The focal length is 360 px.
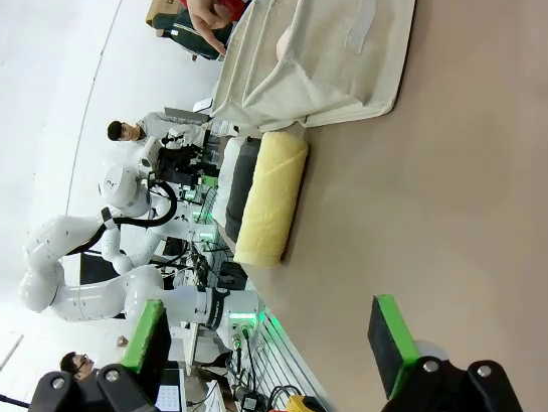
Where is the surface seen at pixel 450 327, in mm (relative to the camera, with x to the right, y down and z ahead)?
(133, 91, 242)

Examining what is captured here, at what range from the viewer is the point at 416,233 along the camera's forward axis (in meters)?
0.305

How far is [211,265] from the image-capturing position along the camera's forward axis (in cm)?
219.1

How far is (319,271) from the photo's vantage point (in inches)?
18.29

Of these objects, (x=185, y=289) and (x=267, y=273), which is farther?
(x=185, y=289)

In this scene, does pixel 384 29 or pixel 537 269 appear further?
pixel 384 29

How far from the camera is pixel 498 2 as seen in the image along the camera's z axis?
0.777ft

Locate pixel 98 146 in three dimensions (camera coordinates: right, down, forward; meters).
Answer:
(-2.194, -0.747, 4.162)

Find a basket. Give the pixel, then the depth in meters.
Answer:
(324,54), 0.337 meters

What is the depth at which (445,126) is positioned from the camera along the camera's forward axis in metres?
0.292

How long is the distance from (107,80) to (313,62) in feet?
14.944

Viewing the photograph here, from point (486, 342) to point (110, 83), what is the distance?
187.84 inches

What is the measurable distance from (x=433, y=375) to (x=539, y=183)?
17.0 centimetres

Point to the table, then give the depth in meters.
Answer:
(495, 165), 0.233 meters

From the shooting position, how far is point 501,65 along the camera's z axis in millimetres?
234

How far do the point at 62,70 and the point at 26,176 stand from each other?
1.402 meters

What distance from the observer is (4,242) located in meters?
3.777

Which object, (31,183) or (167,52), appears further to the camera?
(167,52)

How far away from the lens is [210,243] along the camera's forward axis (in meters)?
2.177
